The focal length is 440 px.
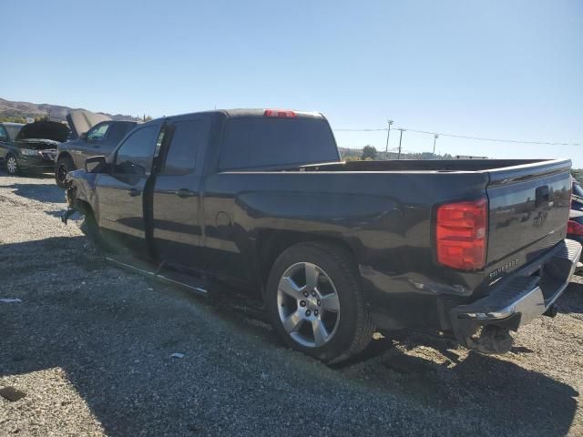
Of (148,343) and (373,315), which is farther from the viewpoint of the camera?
(148,343)

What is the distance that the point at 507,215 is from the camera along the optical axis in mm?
2701

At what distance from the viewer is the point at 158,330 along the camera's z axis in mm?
3873

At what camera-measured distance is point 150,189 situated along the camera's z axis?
4.63 meters

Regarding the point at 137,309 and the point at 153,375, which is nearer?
the point at 153,375

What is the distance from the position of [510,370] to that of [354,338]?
4.56 feet

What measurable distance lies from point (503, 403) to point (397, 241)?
4.49 ft

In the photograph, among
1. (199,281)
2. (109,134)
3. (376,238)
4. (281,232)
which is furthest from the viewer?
(109,134)

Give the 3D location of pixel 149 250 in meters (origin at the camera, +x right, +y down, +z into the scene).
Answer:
(-1.57, 0.36, 4.86)

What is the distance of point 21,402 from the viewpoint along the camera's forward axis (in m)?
2.74

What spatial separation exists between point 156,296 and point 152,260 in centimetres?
42

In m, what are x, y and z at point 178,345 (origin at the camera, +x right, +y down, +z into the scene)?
(-0.93, 1.04, 3.58)

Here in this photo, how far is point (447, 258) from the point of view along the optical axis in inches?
98.6

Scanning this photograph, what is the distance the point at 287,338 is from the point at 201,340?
771mm

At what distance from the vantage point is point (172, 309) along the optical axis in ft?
14.3

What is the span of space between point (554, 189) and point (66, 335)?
4142 millimetres

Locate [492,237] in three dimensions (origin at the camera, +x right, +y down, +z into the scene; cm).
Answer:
(117, 11, 256)

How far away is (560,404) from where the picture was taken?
118 inches

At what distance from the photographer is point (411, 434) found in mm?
2525

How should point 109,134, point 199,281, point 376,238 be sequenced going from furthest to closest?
point 109,134
point 199,281
point 376,238

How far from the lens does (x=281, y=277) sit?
3430mm

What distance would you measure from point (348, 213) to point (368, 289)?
0.51 metres

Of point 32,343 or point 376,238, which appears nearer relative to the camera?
point 376,238
